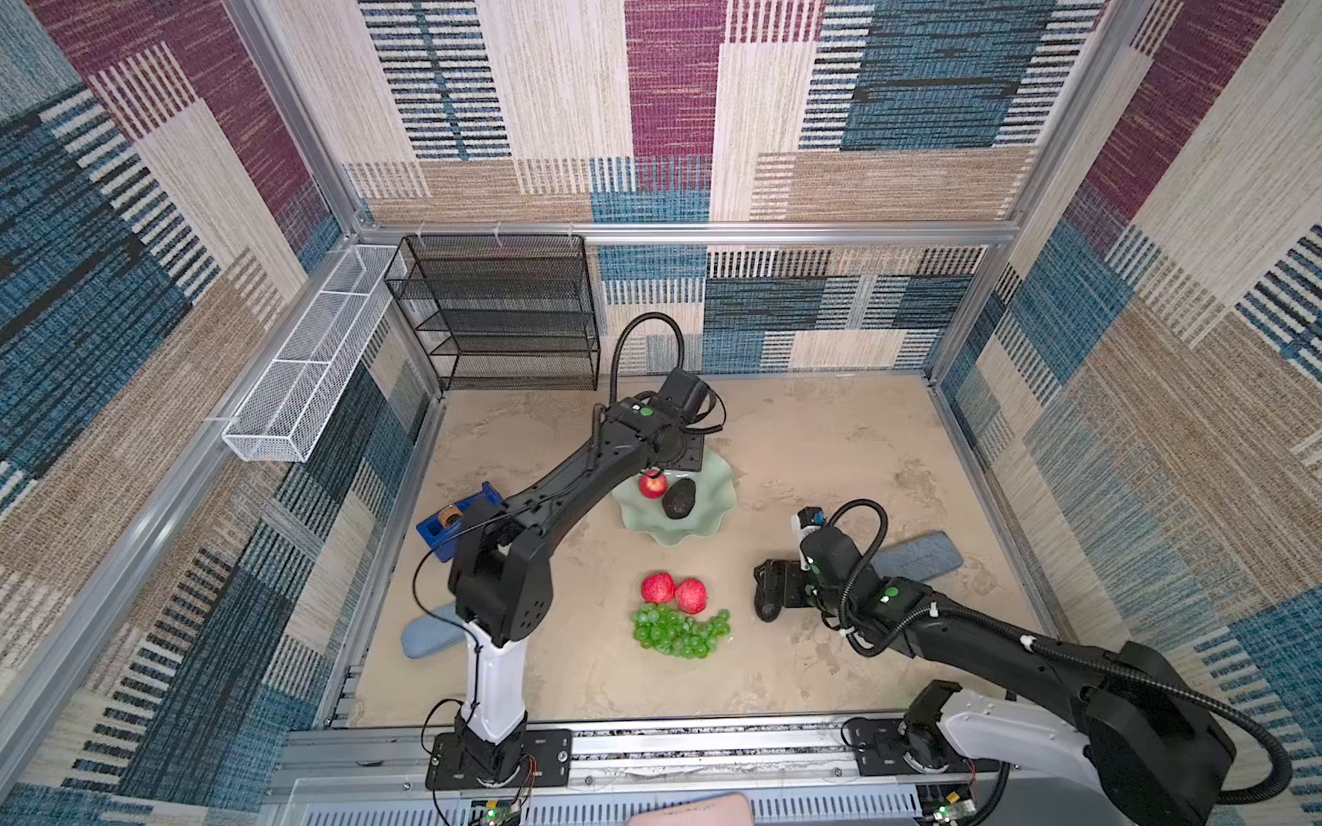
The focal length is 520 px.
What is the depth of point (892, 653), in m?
0.84
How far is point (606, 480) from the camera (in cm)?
58.9
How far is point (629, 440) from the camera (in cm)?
60.8
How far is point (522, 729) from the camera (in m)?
0.68
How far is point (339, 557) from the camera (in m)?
0.90
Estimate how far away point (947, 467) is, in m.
1.08
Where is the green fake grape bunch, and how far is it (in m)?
(663, 627), 0.827 m
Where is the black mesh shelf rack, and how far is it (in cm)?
(494, 311), 113.1 cm
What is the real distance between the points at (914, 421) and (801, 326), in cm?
32.5
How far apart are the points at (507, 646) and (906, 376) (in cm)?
109.6
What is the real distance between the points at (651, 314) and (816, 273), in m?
0.48
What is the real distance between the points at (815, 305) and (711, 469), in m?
0.44
